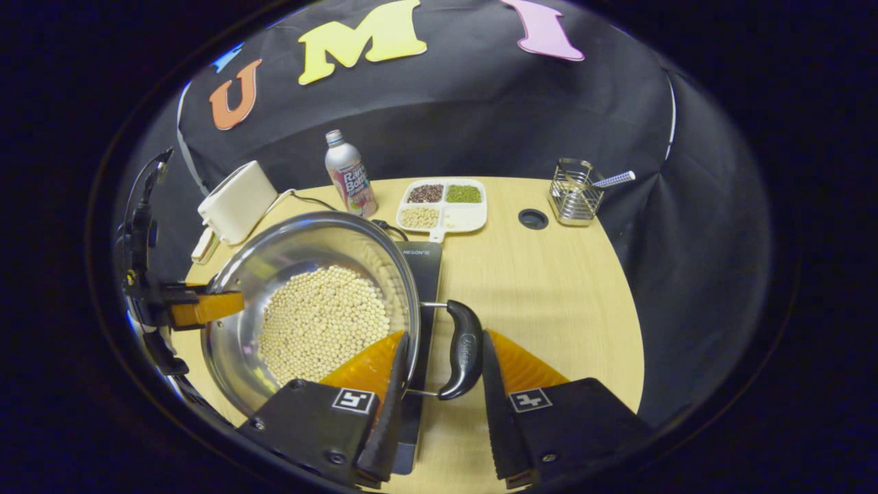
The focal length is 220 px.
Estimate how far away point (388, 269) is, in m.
0.18
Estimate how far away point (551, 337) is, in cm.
21.6
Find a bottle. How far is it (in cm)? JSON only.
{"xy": [346, 167], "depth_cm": 31.2}
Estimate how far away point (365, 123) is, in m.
0.44
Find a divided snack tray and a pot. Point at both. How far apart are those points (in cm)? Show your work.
Divided snack tray: at (461, 215), depth ≈ 35.9 cm
Pot: at (321, 239), depth ≈ 22.0 cm
Offset across the image ≈ 17.6 cm
Depth offset = 35.9 − 22.0 = 13.9 cm
Total distance = √(offset across the image² + depth offset²) = √(17.6² + 13.9²) = 22.4 cm
